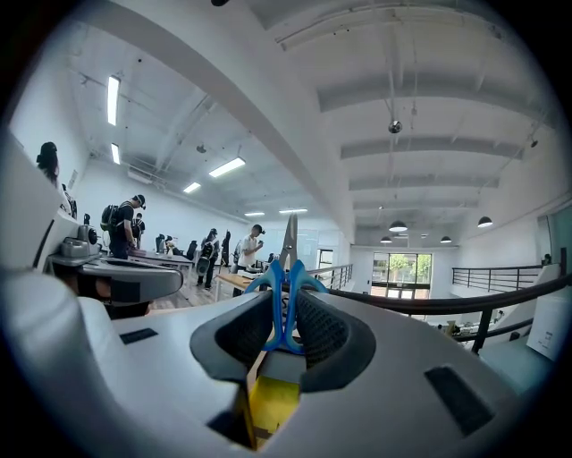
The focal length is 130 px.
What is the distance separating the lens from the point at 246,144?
3.071m

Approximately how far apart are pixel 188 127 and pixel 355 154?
392.7 cm

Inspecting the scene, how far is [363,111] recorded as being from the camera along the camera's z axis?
1.836 m

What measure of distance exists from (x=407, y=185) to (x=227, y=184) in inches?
258.25

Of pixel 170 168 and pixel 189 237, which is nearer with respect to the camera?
pixel 170 168

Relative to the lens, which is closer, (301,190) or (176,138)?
(176,138)

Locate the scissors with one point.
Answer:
[287, 267]

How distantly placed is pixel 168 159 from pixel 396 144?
21.107 ft

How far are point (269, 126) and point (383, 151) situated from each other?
2987 mm

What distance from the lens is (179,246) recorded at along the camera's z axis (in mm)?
4795

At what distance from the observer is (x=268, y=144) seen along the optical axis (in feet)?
3.807

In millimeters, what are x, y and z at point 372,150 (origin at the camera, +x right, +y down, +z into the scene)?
(2038, -1765, 2620)

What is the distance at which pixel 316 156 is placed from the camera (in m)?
1.779

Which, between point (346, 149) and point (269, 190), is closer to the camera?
point (346, 149)

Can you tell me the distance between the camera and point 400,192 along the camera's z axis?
3.739 metres

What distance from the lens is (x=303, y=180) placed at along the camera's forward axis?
172.9 cm

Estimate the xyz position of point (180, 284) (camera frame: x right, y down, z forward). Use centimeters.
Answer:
(-11.9, 6.7, 12.4)

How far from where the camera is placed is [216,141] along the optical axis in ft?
9.601
